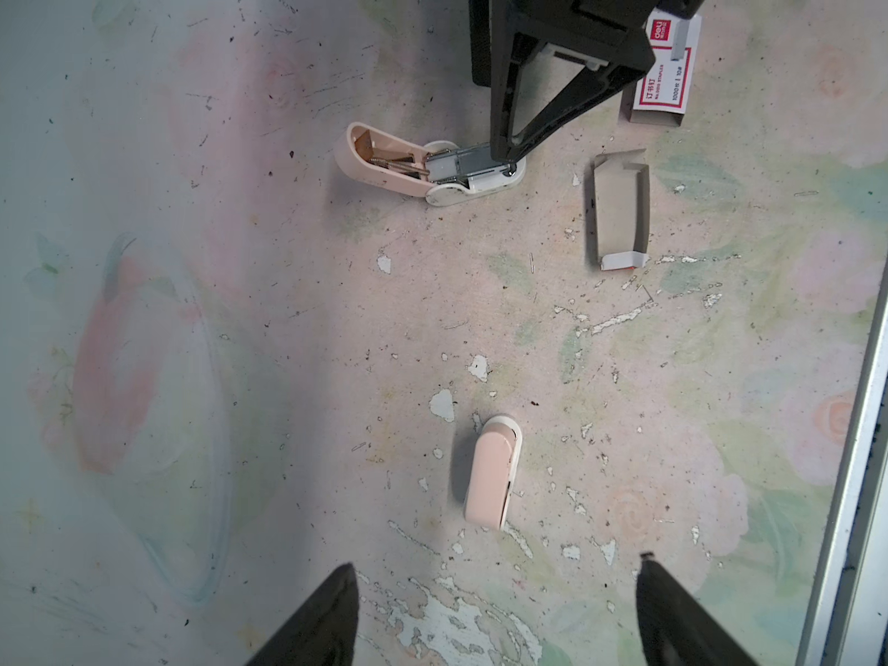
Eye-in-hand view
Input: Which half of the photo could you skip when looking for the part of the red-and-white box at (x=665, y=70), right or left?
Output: left
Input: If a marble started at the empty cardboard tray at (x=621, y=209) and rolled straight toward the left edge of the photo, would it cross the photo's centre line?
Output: yes
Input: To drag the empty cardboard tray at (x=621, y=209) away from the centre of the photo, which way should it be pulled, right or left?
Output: right
